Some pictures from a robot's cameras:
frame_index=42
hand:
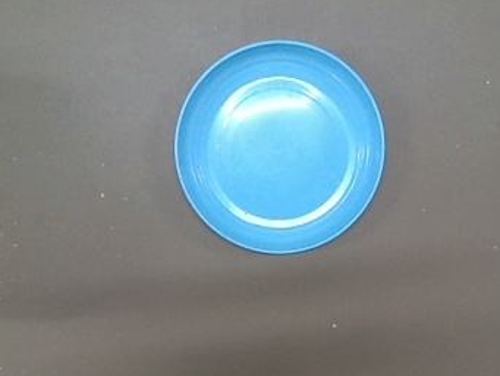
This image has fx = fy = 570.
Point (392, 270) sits 0.578 m from the camera.
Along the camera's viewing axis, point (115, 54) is 0.563 m out.
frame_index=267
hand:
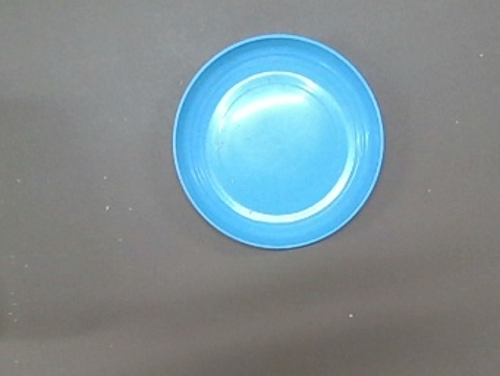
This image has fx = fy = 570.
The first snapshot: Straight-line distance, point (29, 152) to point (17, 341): 0.196 m.
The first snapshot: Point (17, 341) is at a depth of 0.581 m.
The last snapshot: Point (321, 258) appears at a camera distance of 0.575 m.
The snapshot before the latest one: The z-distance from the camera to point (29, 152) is 0.569 m.
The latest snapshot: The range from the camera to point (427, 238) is 0.573 m.
